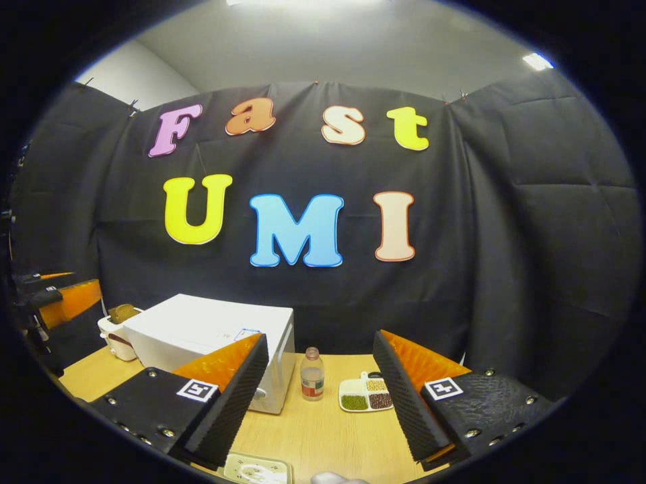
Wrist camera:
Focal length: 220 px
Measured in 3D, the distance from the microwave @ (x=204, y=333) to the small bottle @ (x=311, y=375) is 257 mm.
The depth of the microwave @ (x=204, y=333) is 372 mm.
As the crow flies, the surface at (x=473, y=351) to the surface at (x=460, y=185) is 770 mm.
